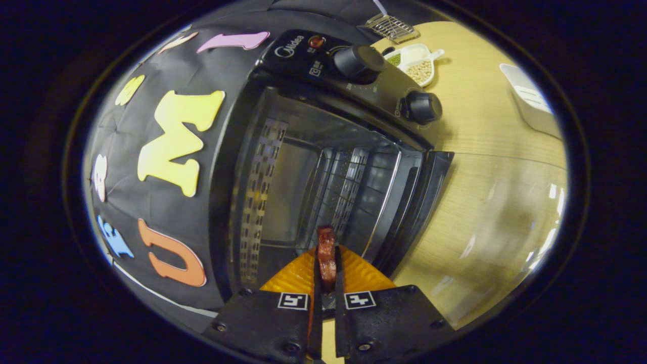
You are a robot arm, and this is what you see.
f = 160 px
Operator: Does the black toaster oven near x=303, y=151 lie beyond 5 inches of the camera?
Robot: yes
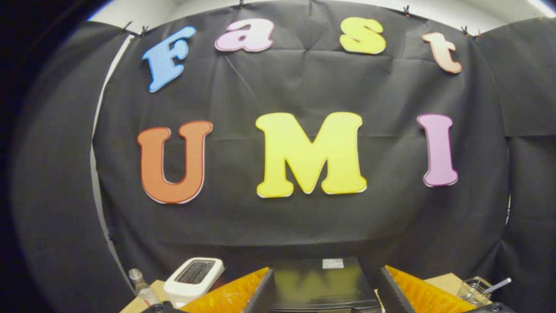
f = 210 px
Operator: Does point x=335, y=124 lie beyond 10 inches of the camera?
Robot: yes
